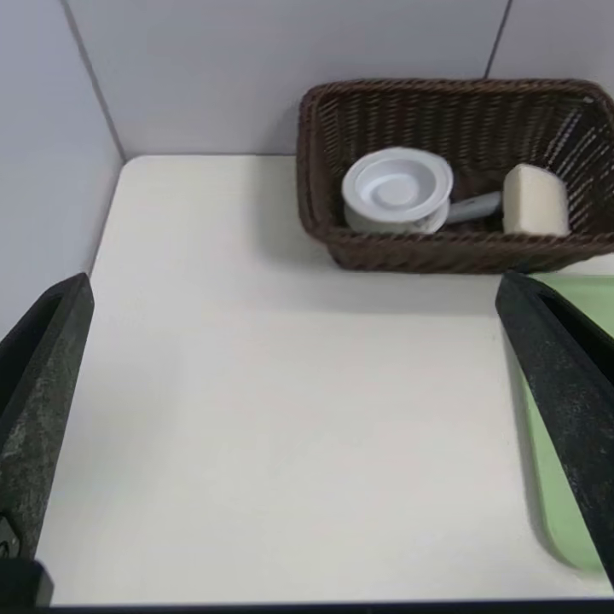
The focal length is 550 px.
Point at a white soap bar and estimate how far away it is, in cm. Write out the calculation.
Pixel: (534, 190)
Edges: (502, 199), (566, 199)
Size in the image = 566 - 502 = 64 px
Real size ≈ 5.8 cm
Distance from the camera = focal length × real size / size in the image = 550 × 5.8 / 64 = 49.8 cm
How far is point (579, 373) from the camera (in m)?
0.090
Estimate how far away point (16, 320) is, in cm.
46.9
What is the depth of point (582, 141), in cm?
54.7
